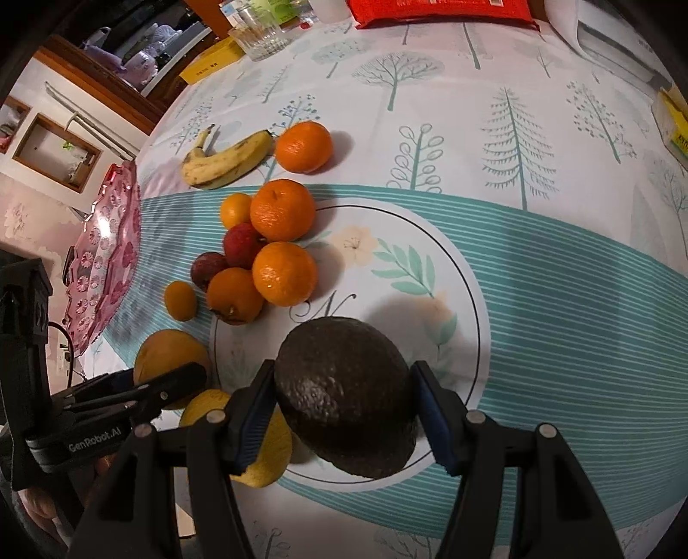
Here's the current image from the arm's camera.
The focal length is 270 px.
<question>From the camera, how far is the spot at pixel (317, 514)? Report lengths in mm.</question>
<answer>I'd estimate 142 mm.</answer>
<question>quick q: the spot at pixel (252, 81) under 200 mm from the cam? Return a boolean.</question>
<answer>False</answer>
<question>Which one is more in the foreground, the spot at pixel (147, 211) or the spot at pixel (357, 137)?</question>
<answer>The spot at pixel (357, 137) is closer.</answer>
